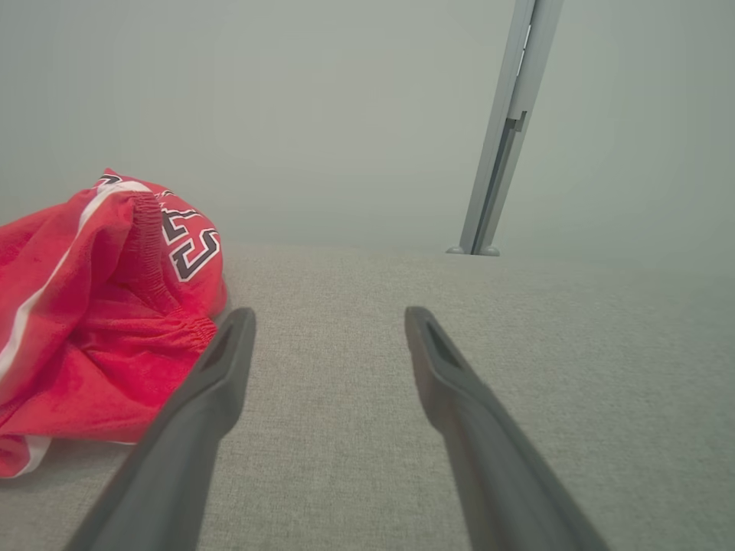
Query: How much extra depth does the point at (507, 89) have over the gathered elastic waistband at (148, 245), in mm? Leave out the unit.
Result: 435
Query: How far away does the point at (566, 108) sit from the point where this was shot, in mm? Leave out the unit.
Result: 687
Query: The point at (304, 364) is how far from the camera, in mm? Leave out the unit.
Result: 256
